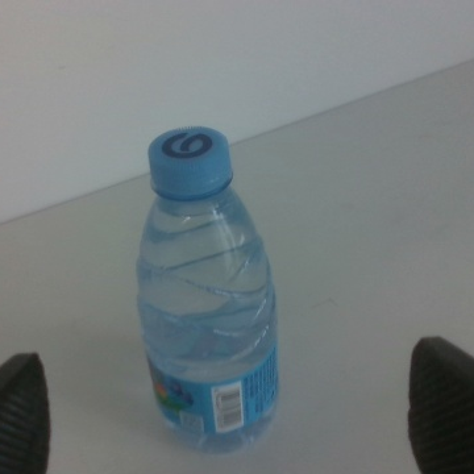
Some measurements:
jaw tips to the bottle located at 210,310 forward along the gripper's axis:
13 centimetres
